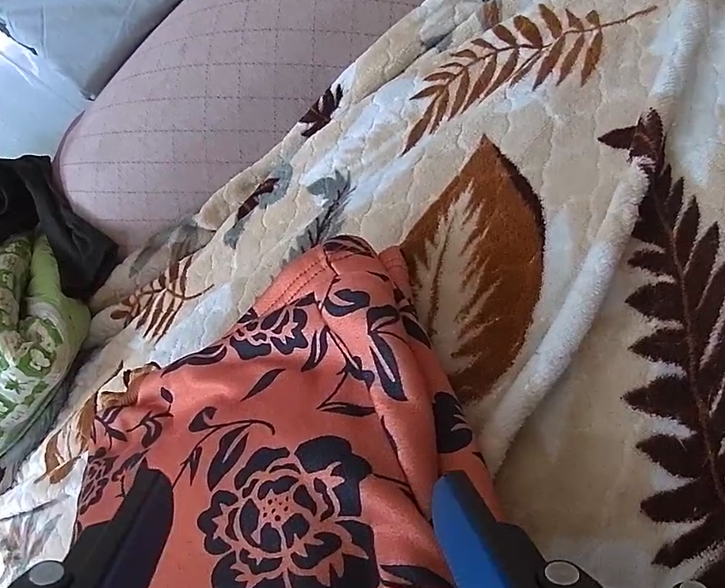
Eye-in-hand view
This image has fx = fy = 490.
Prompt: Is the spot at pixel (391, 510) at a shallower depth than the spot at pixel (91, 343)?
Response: yes

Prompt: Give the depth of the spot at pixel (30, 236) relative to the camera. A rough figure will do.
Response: 57 centimeters

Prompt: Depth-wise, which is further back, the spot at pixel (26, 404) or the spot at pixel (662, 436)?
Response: the spot at pixel (26, 404)

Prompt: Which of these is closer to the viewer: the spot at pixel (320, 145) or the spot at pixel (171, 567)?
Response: the spot at pixel (171, 567)

